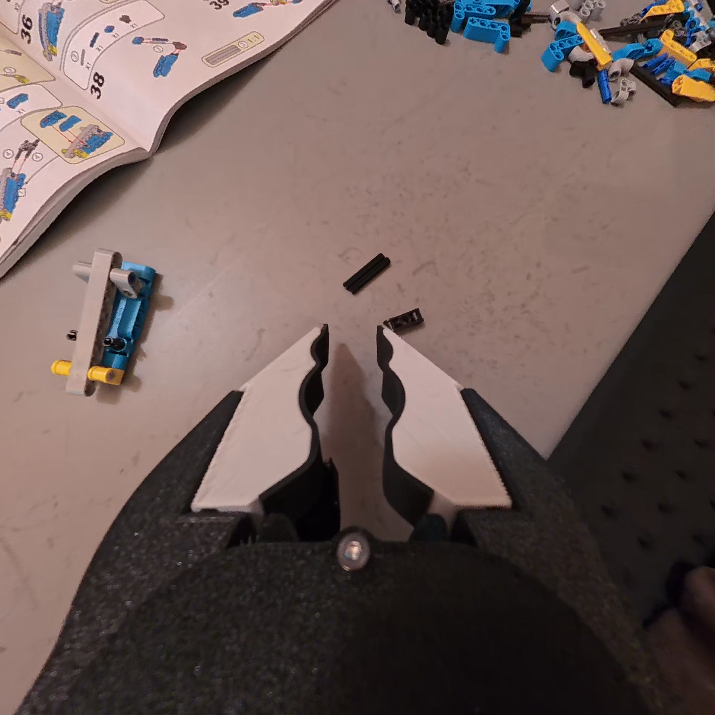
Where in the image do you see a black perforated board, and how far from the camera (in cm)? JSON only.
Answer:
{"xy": [657, 387], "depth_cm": 16.8}

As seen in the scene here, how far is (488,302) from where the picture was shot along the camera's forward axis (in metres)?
0.187

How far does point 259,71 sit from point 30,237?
6.64 inches

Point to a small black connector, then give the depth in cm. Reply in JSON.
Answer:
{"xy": [404, 319], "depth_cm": 17.6}

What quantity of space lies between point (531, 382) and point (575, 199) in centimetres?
13.4

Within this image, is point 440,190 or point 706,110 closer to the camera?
point 440,190

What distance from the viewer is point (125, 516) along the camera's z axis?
0.197 ft

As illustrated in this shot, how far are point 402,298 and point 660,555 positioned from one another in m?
0.186

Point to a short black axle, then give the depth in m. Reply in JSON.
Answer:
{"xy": [366, 273], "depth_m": 0.177}

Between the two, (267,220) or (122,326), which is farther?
(267,220)

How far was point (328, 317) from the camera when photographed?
0.175m

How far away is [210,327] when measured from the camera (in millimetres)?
167

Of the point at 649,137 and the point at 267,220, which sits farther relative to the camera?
the point at 649,137

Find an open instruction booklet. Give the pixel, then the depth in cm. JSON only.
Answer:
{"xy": [89, 89], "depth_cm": 17.5}

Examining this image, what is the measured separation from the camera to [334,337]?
6.82 inches

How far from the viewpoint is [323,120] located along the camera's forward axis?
19.6 centimetres

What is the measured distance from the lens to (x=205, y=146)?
0.184 meters

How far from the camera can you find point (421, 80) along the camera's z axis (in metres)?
0.209

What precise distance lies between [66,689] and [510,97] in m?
0.325

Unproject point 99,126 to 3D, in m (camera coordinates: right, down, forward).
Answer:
(-0.145, -0.130, 0.169)

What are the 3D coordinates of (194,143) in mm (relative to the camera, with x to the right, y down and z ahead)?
(-99, -131, 183)
